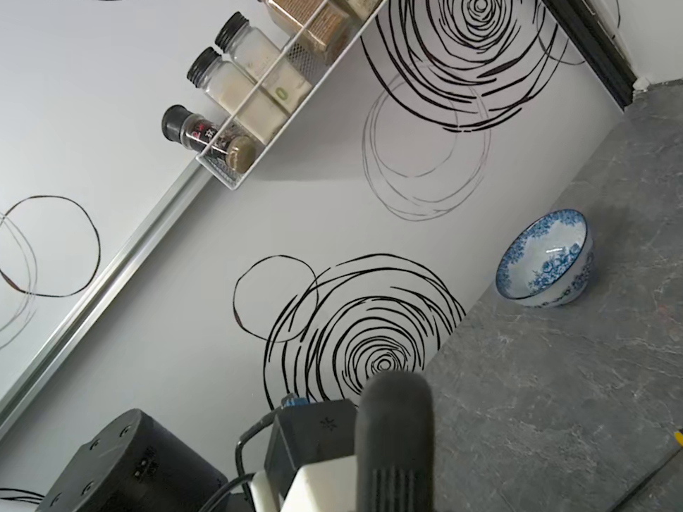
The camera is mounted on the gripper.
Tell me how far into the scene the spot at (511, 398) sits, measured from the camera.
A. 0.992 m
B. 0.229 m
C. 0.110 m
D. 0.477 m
D. 0.477 m
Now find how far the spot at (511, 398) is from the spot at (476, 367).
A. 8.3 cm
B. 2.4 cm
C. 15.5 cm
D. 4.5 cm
A. 8.3 cm
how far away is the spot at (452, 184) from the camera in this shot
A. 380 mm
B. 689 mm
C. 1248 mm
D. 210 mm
B. 689 mm
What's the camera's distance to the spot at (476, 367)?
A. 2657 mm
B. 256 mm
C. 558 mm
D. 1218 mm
C. 558 mm
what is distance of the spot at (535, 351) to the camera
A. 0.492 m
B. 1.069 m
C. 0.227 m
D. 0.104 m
A. 0.492 m
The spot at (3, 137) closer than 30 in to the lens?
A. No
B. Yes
B. Yes
